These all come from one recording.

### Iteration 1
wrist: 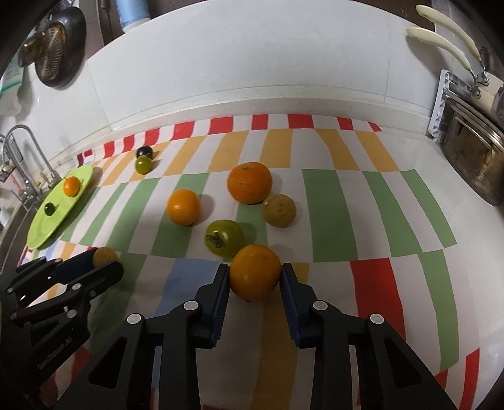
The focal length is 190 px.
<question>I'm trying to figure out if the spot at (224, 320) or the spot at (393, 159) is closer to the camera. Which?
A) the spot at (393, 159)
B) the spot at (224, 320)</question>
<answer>B</answer>
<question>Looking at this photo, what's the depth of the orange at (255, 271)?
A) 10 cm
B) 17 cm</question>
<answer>A</answer>

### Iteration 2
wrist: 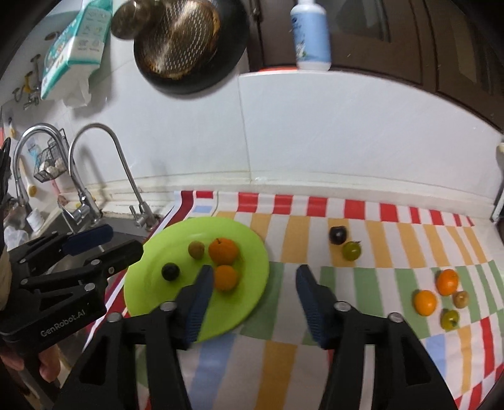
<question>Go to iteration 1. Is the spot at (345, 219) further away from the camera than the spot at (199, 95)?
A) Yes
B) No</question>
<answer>B</answer>

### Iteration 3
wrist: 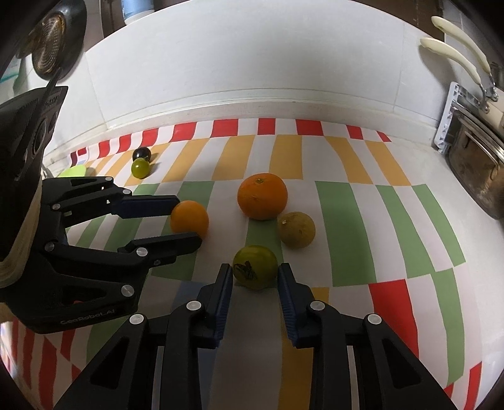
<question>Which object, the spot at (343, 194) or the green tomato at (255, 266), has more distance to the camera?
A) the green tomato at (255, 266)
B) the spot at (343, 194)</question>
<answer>B</answer>
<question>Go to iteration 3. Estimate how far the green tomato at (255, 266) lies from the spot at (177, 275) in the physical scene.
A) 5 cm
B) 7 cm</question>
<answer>B</answer>
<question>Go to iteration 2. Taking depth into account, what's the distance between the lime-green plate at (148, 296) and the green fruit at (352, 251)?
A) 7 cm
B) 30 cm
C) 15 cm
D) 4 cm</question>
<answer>B</answer>
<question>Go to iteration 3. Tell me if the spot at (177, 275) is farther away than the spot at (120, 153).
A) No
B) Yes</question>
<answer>A</answer>
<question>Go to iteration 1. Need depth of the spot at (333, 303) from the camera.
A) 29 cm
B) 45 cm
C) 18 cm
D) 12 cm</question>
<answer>D</answer>
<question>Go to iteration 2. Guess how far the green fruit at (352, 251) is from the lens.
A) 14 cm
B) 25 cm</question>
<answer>B</answer>
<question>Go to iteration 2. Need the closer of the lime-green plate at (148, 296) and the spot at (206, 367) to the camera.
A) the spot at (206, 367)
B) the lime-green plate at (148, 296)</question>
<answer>A</answer>
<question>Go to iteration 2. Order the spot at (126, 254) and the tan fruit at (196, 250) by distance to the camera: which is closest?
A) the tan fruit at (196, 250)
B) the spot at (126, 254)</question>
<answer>B</answer>
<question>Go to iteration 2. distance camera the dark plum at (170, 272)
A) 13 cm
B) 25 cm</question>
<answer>B</answer>
